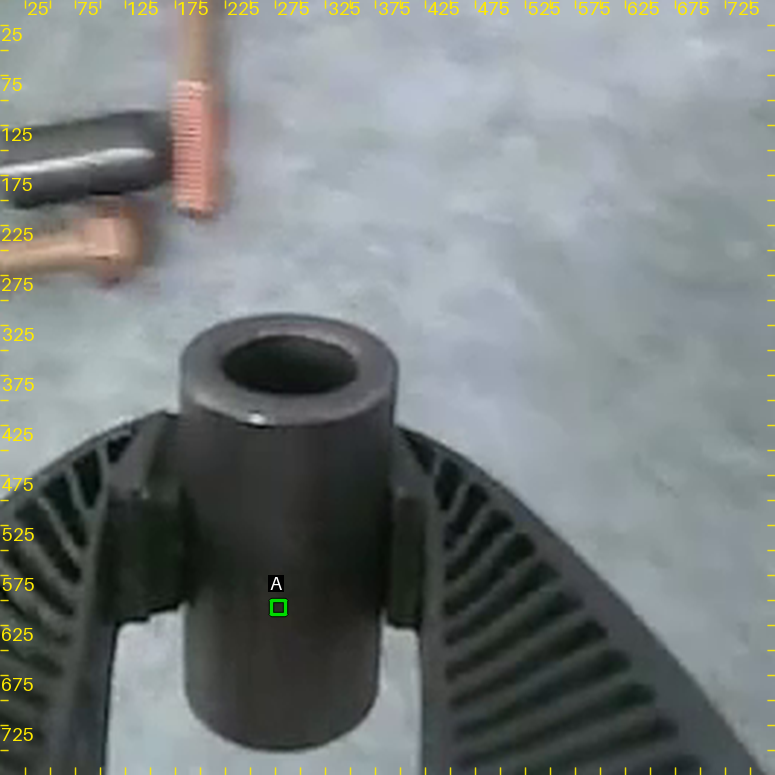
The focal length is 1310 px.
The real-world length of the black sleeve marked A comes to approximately 1.7 inches.
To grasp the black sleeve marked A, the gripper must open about 0.8 inches.
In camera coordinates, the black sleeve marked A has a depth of 4.9 inches.
